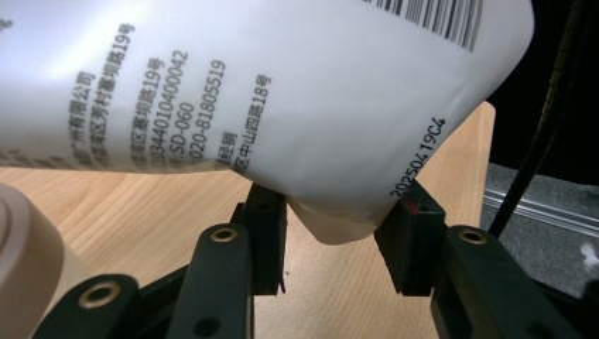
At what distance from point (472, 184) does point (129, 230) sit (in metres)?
0.24

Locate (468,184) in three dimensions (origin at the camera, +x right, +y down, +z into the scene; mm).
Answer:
(121, 10, 219)

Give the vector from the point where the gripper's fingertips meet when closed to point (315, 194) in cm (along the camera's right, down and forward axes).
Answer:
(-0.6, -0.2, -4.9)

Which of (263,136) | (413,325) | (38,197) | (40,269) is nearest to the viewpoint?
(263,136)

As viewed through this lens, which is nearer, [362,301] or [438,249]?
[438,249]

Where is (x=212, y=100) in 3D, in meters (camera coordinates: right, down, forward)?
(-0.015, -0.012, 0.054)

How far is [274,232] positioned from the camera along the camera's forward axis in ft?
0.24

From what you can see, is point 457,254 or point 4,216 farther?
point 4,216

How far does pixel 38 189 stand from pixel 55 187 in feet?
0.04

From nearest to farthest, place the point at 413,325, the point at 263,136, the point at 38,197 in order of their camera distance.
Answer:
the point at 263,136, the point at 413,325, the point at 38,197

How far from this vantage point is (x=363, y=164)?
6.3 cm

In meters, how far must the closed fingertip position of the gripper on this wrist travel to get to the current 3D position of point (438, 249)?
0.05

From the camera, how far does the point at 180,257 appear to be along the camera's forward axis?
181mm

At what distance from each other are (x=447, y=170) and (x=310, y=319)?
15.4 centimetres

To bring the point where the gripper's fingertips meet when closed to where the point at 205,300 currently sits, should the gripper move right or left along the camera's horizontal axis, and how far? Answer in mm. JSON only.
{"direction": "left", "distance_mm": 25}

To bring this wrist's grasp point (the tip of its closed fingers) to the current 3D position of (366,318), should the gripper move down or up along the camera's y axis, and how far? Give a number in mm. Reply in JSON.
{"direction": "down", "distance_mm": 65}

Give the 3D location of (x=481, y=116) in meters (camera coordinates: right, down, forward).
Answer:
(0.173, -0.051, 0.291)

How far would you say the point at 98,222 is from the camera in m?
0.21

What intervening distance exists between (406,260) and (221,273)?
4.4cm

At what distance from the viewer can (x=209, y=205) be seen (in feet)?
0.70

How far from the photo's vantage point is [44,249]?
83 mm

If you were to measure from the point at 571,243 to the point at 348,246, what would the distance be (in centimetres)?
107.1

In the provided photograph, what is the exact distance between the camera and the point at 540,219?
97.4 centimetres

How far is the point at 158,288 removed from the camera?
0.209 feet

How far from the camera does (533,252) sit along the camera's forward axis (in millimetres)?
886

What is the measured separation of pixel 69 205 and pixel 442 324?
0.25m

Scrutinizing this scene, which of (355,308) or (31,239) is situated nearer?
(31,239)
